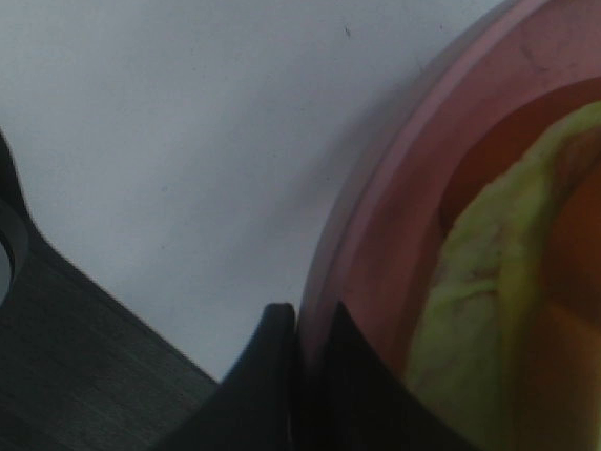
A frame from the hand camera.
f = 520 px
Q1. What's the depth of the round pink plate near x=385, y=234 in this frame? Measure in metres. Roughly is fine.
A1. Approximately 0.12 metres.

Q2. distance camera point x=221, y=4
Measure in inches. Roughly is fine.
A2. Roughly 9 inches.

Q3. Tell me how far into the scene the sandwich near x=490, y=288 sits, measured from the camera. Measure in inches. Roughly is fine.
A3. Roughly 5 inches from the viewpoint.

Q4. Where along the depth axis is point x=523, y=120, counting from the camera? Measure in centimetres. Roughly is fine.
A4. Point x=523, y=120 sits about 13 centimetres away.

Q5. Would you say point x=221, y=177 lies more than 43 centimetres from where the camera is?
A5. no

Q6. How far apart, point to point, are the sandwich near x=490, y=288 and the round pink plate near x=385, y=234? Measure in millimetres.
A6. They're about 30 millimetres apart.

